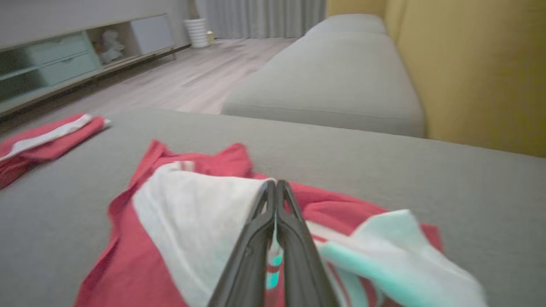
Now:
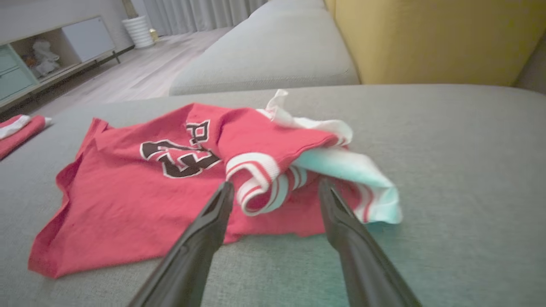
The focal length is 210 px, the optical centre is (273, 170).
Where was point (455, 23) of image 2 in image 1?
out of view
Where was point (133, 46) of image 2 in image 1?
[189, 45]
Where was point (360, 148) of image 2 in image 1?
[450, 245]
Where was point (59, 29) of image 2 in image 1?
[129, 22]
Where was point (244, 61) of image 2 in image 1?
[303, 87]
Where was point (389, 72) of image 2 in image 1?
[467, 128]
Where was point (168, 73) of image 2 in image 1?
[218, 76]
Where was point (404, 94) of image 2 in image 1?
[494, 169]
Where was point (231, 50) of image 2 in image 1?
[289, 72]
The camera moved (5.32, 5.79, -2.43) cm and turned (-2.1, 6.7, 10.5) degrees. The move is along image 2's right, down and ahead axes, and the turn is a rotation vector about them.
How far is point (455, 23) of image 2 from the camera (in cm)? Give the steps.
Same point in image 1: out of view, so can't triangulate
Depth ≈ 37.0 cm
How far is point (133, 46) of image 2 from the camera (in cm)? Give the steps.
Same point in image 1: (189, 45)
Lens distortion: small
Without the rotation = (189, 45) rotated by (2.1, -6.7, -10.5) degrees = (132, 47)
Shift in x = 132 - 133 = -1 px, too small to triangulate
Depth ≈ 298.2 cm
